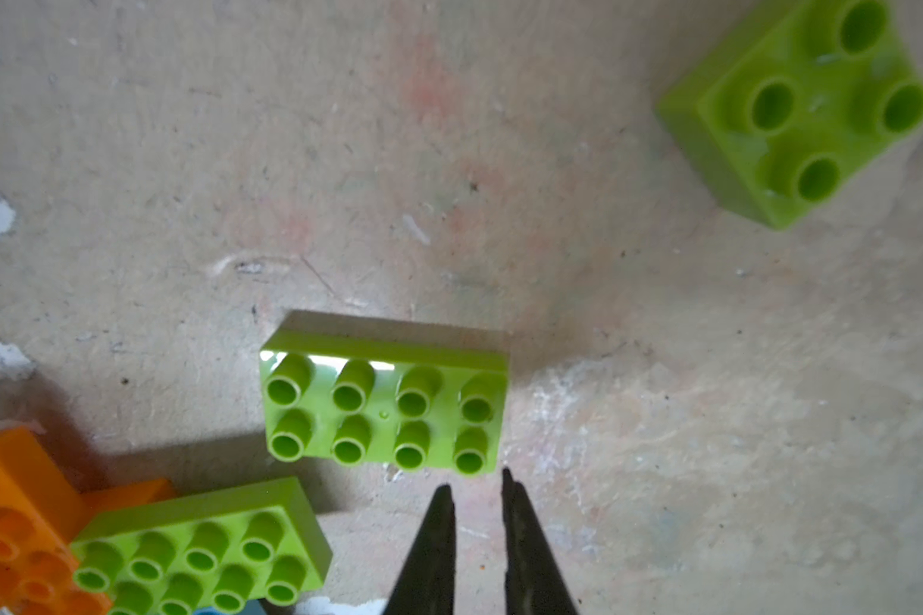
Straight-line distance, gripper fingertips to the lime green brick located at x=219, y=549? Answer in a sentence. The straight-line distance between the gripper tips and the lime green brick located at x=219, y=549 is 2.9 inches.
